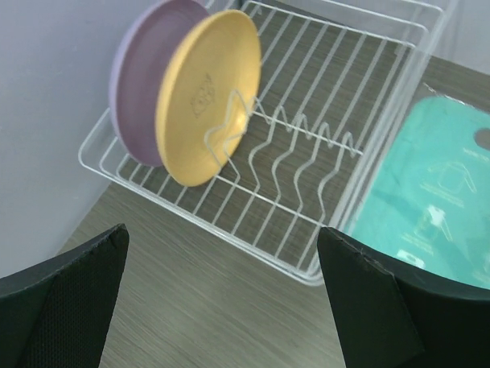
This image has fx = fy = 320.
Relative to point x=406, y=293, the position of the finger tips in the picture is higher.
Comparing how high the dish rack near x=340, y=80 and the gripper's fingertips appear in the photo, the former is higher.
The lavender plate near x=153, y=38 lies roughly 255 mm from the fingertips.
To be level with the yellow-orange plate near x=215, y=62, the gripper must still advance 254 mm.
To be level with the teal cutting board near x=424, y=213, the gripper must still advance 148 mm.
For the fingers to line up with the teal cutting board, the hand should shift 243 mm to the right.
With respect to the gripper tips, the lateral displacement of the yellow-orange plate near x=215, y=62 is 14 mm to the left.
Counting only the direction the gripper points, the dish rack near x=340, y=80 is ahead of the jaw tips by 343 mm.
